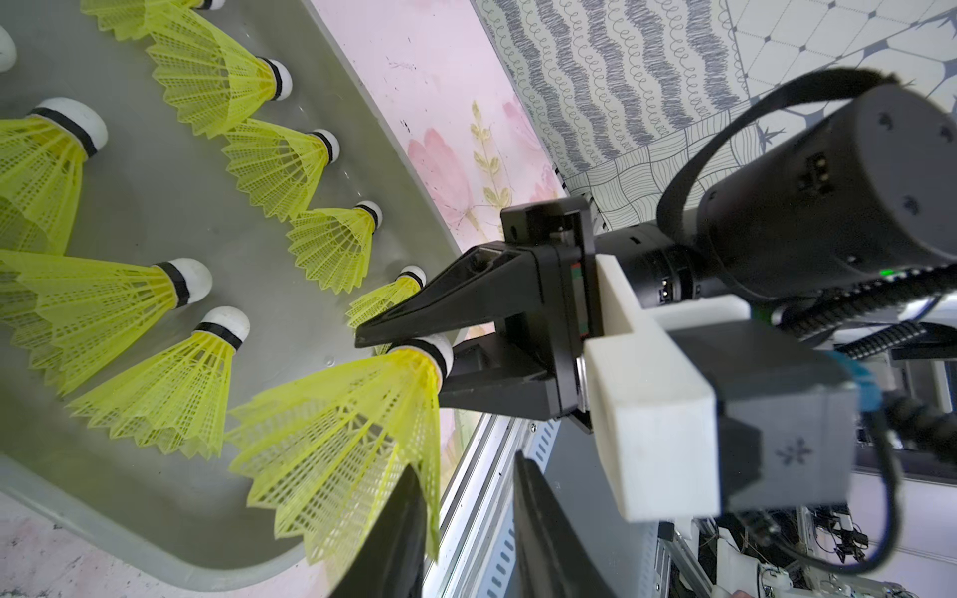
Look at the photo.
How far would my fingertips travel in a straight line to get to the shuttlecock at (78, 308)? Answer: Measured at the fingertips, my distance to the shuttlecock at (78, 308) is 18.8 centimetres.
